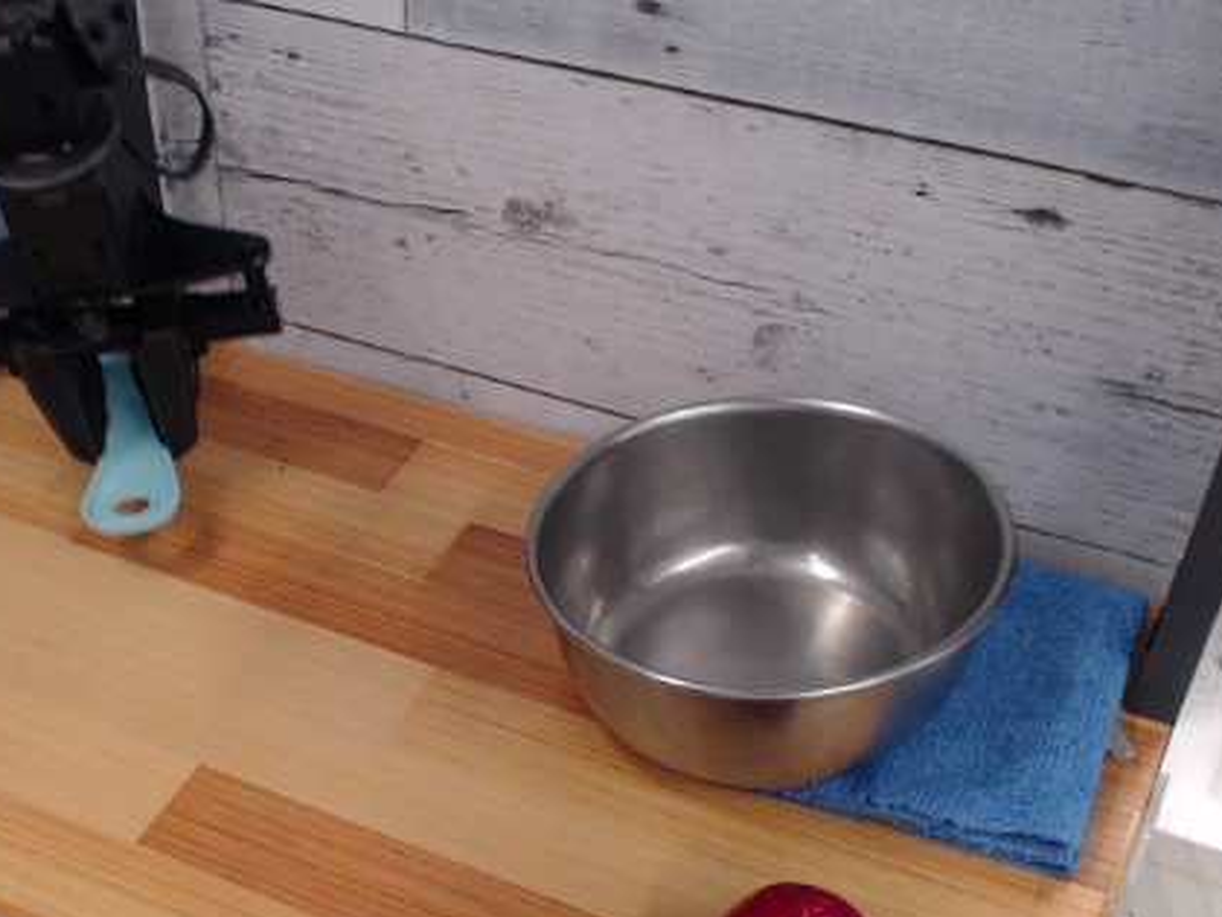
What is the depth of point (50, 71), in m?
0.430
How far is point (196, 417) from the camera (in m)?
0.530
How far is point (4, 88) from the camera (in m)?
0.434
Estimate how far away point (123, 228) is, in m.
0.481
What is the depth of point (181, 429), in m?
0.532
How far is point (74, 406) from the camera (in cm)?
52.1
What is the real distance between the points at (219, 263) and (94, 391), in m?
0.073
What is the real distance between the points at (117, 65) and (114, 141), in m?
0.019
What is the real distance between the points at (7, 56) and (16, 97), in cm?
1.2
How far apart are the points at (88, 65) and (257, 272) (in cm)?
7.4
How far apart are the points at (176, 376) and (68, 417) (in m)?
0.037
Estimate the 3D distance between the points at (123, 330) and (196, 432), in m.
0.040
